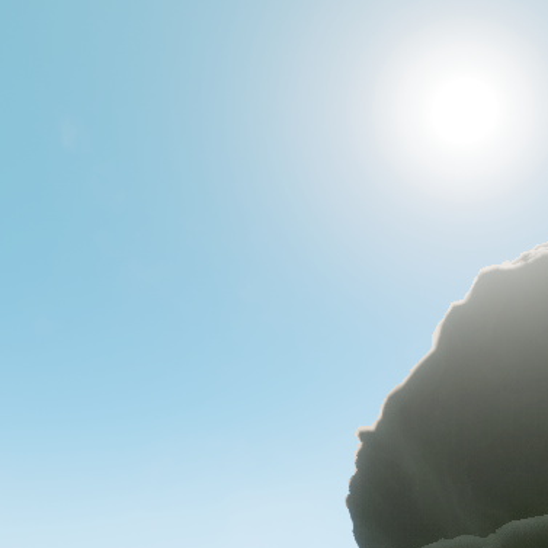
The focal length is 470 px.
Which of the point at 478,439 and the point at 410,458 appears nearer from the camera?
the point at 478,439

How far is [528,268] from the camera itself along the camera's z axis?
4404 cm

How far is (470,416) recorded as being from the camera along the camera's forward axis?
3871cm

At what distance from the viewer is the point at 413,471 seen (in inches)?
1842

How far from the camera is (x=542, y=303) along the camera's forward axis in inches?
1587

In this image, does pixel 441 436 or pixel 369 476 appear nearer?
pixel 441 436

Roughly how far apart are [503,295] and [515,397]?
9160 mm

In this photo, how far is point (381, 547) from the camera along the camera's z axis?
49.7m

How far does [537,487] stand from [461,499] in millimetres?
5594

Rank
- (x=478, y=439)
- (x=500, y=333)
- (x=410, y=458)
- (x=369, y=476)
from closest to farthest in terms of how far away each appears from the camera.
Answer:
(x=478, y=439)
(x=500, y=333)
(x=410, y=458)
(x=369, y=476)

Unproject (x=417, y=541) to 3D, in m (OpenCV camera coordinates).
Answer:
(13.25, 25.75, 44.32)

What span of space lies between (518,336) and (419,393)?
9.68 metres

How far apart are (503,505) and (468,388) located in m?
8.68

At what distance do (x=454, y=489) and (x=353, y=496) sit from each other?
57.6 ft

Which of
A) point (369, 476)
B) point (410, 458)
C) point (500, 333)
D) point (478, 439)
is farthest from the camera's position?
point (369, 476)

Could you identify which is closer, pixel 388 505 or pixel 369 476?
pixel 388 505

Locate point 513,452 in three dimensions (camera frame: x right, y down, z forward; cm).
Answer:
(1714, 1356, 3628)

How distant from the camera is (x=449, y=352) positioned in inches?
1721

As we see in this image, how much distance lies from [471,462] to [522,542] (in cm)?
1466

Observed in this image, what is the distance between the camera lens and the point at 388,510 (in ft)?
153

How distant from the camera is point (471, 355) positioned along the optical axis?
4145 centimetres

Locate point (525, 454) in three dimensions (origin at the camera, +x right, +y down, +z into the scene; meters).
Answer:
(17.85, 13.57, 36.14)

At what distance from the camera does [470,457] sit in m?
36.8
